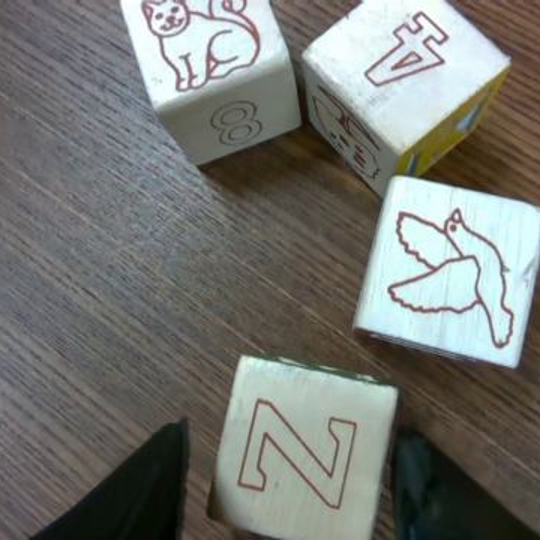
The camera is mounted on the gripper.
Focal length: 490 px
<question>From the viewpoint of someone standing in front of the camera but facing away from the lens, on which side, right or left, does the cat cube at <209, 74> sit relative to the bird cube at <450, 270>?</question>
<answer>left</answer>
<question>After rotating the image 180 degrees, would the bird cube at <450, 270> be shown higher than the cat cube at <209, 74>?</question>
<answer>yes</answer>
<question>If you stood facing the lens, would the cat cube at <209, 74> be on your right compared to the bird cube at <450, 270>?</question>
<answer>yes</answer>
